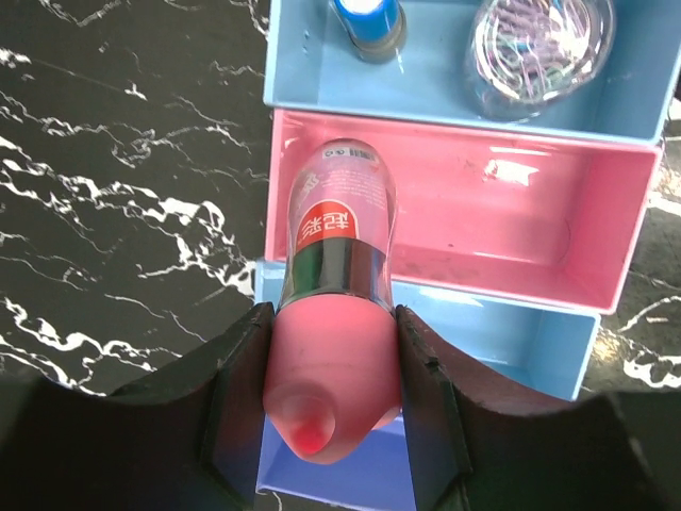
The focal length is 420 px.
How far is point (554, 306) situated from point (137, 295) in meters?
0.295

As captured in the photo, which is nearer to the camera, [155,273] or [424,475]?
[424,475]

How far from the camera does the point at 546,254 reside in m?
0.252

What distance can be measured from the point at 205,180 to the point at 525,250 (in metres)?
0.217

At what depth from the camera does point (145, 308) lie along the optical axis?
330mm

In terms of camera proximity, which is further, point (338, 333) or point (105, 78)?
point (105, 78)

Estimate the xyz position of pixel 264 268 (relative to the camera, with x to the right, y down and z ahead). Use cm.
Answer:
(-4.0, 0.5, 21.5)

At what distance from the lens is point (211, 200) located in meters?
0.294

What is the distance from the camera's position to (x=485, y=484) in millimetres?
65

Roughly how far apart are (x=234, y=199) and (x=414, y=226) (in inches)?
4.94

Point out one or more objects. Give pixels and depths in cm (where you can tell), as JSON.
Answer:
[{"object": "clear pink-capped tube", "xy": [338, 224]}, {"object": "light blue bin", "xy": [426, 101], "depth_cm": 24.5}, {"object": "blue-capped bottle", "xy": [368, 21], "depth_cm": 18.9}, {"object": "pink bin", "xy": [511, 229], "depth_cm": 25.3}]

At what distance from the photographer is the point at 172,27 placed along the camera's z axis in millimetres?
267

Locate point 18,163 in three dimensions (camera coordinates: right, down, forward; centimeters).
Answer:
(-25.1, -7.5, 31.8)

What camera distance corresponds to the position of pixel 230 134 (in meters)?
0.278

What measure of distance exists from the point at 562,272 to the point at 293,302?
0.603ft

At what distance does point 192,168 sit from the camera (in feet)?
0.952

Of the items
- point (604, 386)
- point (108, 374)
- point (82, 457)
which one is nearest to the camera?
point (82, 457)

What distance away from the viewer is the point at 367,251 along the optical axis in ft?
0.480
